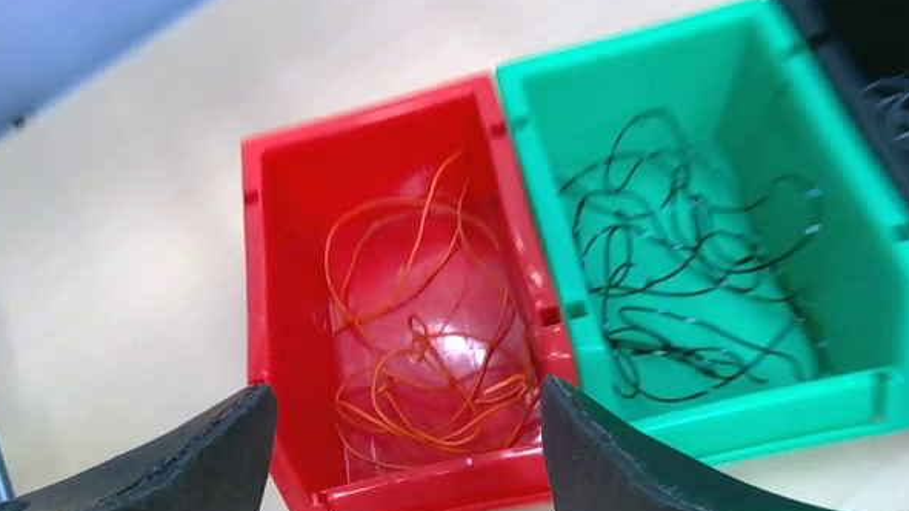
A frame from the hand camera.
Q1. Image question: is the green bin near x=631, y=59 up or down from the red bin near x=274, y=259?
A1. Up.

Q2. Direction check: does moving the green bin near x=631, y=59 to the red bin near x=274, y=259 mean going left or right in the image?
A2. Left.

